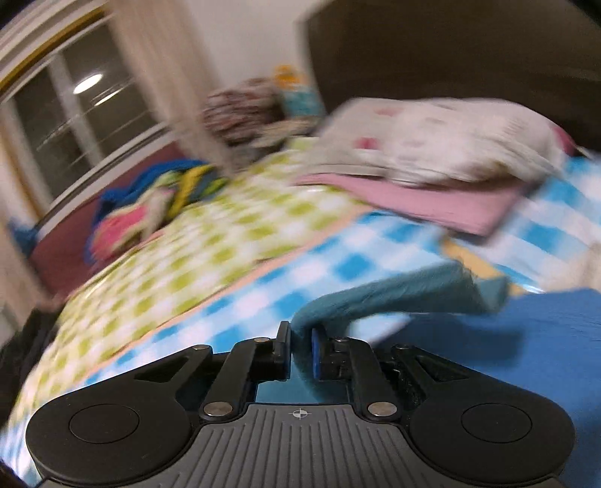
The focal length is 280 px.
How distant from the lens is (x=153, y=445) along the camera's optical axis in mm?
40

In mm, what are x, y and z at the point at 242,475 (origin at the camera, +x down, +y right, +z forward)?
(38, -10, 38)

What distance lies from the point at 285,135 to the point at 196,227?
695 mm

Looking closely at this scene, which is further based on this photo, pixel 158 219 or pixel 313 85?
pixel 158 219

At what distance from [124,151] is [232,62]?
3.438 feet

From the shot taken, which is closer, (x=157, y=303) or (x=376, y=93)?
(x=157, y=303)

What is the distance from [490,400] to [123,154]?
2.294m

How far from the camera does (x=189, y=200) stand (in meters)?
1.512

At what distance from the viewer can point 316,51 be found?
0.979 m

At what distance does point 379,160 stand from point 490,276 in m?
0.329

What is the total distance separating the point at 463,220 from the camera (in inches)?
12.82

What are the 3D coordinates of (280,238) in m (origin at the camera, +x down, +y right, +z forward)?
(-0.043, -0.045, 0.581)

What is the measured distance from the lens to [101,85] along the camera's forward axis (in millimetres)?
1482

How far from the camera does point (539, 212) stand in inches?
11.63

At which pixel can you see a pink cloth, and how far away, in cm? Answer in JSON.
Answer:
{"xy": [413, 195], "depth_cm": 44.8}

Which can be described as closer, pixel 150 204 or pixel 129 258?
pixel 129 258

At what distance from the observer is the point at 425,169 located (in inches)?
15.69

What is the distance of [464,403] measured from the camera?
5.3 cm
